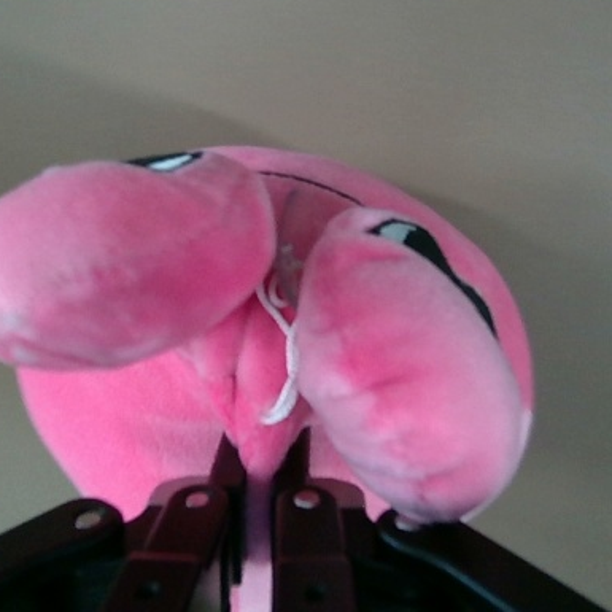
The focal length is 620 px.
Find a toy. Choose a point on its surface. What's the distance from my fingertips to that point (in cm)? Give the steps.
Where the fingertips would meet: at (271, 456), depth ≈ 16.4 cm
Toy: at (256, 294), depth ≈ 13.4 cm
Forward = object depth − fingertip depth = 13.4 − 16.4 = -3.0 cm
Right of the fingertips ≈ -0.1 cm
Down from the fingertips ≈ -4.6 cm
Total distance = √(forward² + right² + down²) = √((-3.0)² + (-0.1)² + (-4.6)²) = 5.5 cm
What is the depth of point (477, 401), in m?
0.10
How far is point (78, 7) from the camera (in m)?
0.29
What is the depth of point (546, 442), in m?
0.33
